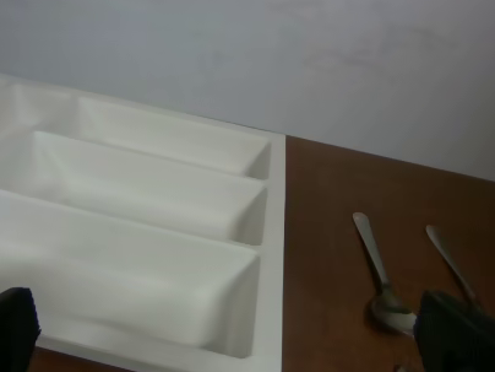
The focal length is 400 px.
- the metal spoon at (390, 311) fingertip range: 28.4 centimeters
